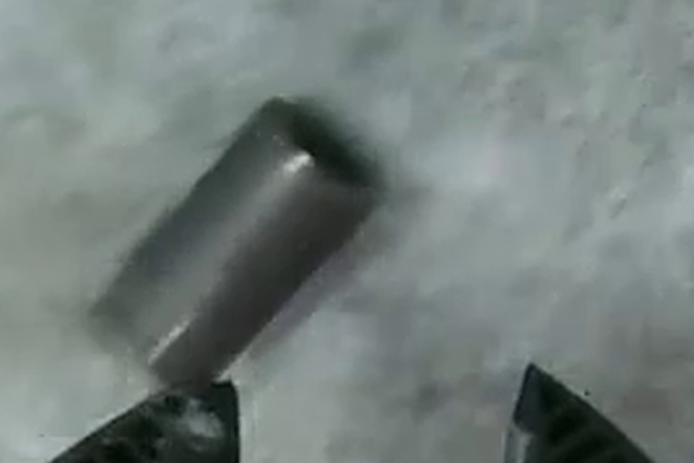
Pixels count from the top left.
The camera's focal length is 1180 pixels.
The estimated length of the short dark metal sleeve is 41mm.
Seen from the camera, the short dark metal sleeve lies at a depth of 149mm.
